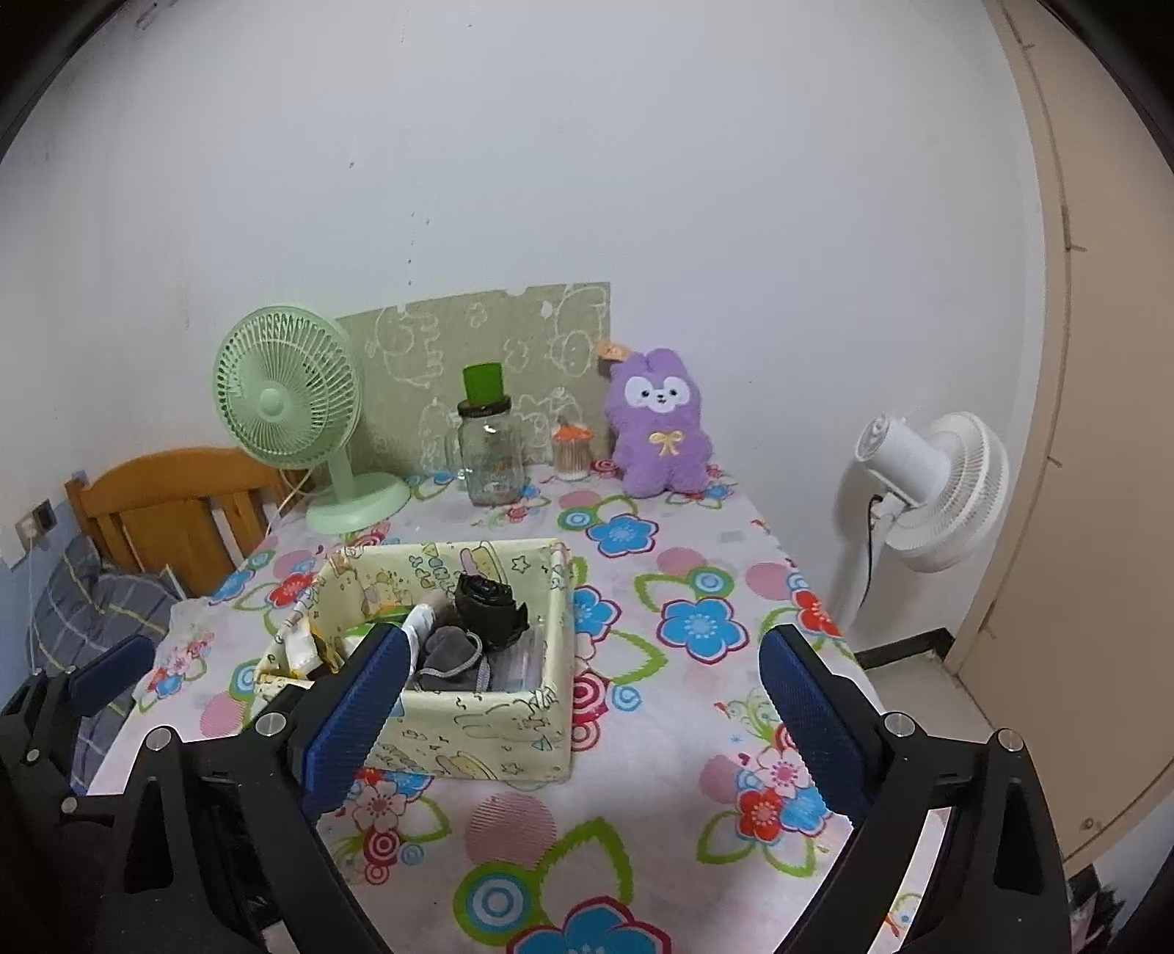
> Which side edge of the image does the purple plush manage to be nearer to than the white floor fan, right or left?
left
> Suppose the white floor fan gets nudged to the left in the picture; would it end up more centred?
yes
